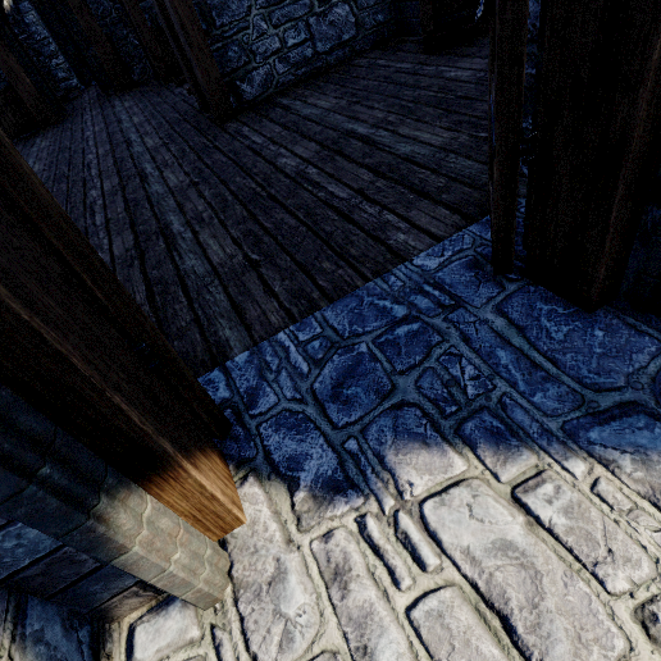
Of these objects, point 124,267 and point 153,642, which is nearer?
point 153,642

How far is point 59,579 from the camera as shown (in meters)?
1.16

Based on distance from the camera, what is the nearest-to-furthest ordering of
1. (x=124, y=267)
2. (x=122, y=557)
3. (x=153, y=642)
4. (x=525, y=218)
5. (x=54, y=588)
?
(x=122, y=557) < (x=54, y=588) < (x=153, y=642) < (x=525, y=218) < (x=124, y=267)

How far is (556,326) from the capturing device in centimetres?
186

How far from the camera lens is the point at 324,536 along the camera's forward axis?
147 cm

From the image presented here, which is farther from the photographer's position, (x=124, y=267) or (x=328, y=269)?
(x=124, y=267)

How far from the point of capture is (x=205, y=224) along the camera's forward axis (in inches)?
139

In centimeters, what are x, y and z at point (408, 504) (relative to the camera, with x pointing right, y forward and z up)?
(27, 148, -62)

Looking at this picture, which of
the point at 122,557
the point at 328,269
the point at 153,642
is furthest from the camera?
the point at 328,269

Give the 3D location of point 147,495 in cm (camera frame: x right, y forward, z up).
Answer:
(-53, 113, -47)

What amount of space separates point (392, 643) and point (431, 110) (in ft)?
13.2

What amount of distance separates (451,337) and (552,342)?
0.40 meters

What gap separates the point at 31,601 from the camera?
1131 millimetres

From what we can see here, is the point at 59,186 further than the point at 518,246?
Yes

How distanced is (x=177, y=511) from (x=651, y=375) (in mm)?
1769

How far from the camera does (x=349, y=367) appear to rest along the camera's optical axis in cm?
199

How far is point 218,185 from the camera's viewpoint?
408 cm

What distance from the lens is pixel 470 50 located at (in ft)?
15.5

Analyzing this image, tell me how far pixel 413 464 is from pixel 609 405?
73 cm

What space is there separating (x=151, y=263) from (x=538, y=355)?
2880mm

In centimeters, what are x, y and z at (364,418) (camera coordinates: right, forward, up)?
(14, 177, -38)

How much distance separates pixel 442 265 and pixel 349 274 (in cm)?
54

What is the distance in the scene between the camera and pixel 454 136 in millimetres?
3393
